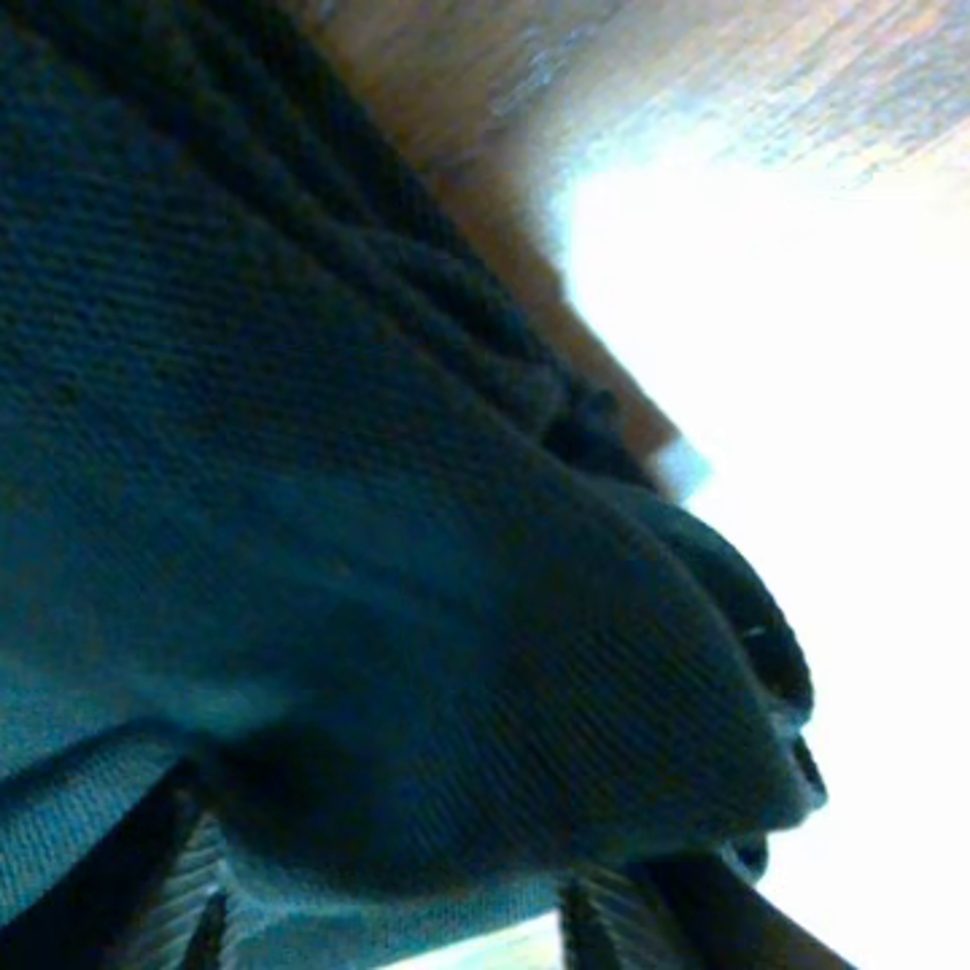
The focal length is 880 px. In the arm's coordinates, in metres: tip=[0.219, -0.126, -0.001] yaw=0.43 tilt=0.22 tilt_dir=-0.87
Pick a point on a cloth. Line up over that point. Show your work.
Cloth: at (84, 470)
Spot straight below the gripper: (389, 802)
Offset right in the picture: about -0.025 m
Offset up in the picture: about 0.042 m
Picture right, in the arm's axes = (cos(yaw), sin(yaw)) = (cos(0.43), sin(0.43)) = (0.909, 0.417)
Picture up, in the arm's axes = (-sin(yaw), cos(yaw)) = (-0.417, 0.909)
Move = offset right * picture right + offset up * picture up = -0.025 * (0.909, 0.417) + 0.042 * (-0.417, 0.909) = (-0.040, 0.028) m
New position = tip + move = (0.219, -0.126) + (-0.040, 0.028) = (0.179, -0.098) m
Length of the move = sqrt((-0.040)^2 + 0.028^2) = 0.049 m
Lined up already (within 0.02 m)? 0.049 >= 0.02, so no
